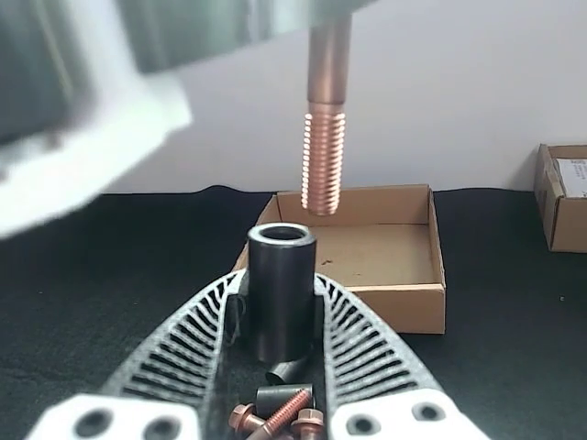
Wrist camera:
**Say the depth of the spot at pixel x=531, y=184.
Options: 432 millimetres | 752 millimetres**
432 millimetres

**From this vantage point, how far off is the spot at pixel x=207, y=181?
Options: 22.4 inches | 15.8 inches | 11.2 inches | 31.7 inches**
22.4 inches

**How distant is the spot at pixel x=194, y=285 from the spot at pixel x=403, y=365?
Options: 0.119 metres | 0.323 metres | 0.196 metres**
0.323 metres

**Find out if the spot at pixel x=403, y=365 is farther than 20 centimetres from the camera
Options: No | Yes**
No

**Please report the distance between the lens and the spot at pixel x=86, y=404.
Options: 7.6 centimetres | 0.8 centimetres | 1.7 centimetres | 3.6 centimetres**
7.6 centimetres

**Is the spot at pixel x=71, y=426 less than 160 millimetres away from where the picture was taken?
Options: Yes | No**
Yes

